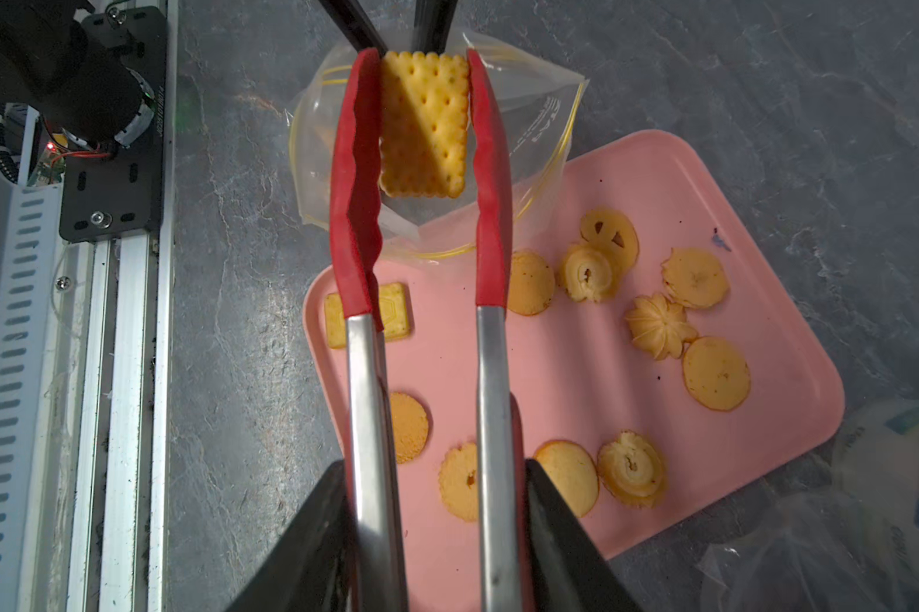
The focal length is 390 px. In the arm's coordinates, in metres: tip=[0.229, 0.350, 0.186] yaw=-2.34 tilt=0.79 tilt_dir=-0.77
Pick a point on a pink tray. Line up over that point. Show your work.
Pink tray: at (592, 388)
Where the gripper would land: (436, 441)
Offset right in the image ~ 0.102 m
Offset up in the image ~ 0.032 m
Image right, in the arm's axes = (cos(yaw), sin(yaw)) = (cos(-2.34), sin(-2.34)) = (-0.696, -0.718)
Image up, in the arm's axes = (-sin(yaw), cos(yaw)) = (0.718, -0.696)
Move = offset right * image right + offset up * image up = 0.102 * (-0.696, -0.718) + 0.032 * (0.718, -0.696) = (-0.048, -0.096) m
New position = tip + move = (0.229, 0.350) + (-0.048, -0.096) = (0.181, 0.254) m
Length of the move = sqrt((-0.048)**2 + (-0.096)**2) = 0.107 m
Lined up already (within 0.02 m)? 0.107 >= 0.02, so no
